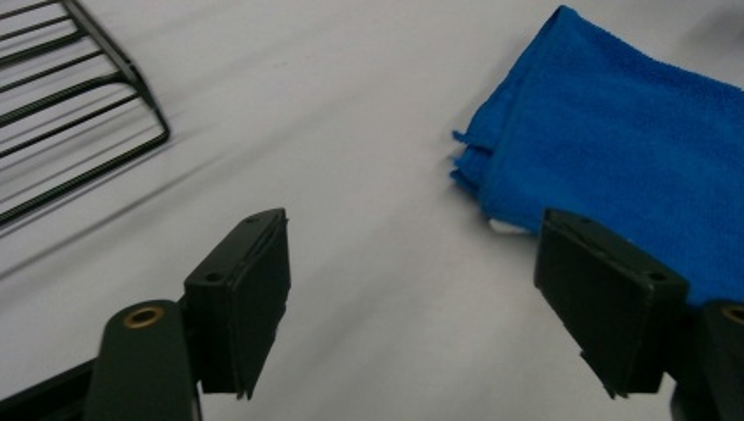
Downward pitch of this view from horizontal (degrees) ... 59°
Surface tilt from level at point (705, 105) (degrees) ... 7°
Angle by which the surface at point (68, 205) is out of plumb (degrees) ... 90°
